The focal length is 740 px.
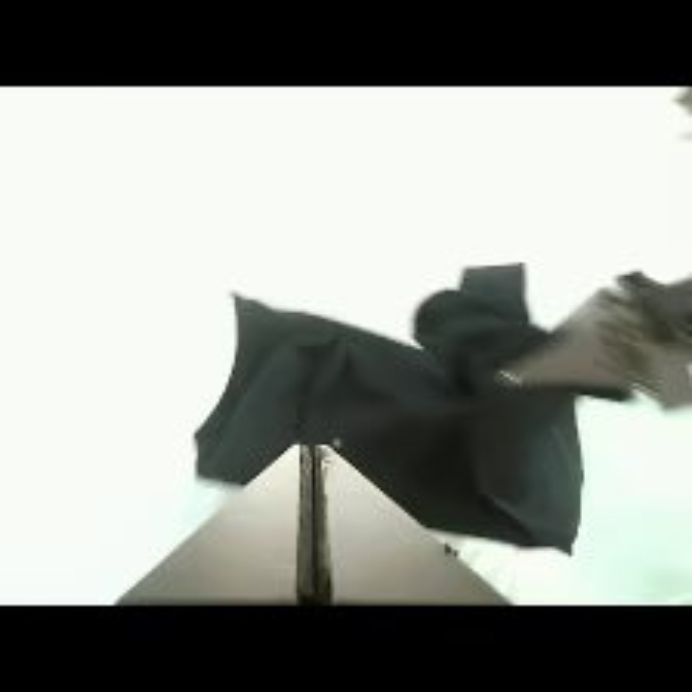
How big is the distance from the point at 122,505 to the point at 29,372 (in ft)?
0.41

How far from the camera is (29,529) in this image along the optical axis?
0.54 meters

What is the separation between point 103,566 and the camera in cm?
54.4

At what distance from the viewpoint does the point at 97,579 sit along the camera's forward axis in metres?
0.54

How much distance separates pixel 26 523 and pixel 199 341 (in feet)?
0.62

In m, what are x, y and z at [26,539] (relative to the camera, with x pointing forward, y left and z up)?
(0.534, 0.213, -0.130)

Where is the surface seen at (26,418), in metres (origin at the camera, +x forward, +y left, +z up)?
(0.557, 0.222, -0.045)

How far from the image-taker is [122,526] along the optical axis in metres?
0.55

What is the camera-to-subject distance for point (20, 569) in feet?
1.73

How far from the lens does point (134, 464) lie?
56.7cm

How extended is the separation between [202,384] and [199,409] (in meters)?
0.02

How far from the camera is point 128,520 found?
55.4 cm

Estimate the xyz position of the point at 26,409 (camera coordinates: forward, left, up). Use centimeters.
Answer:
(55.9, 22.3, -3.9)

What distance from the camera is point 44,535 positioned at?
0.54m

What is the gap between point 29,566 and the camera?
0.53m
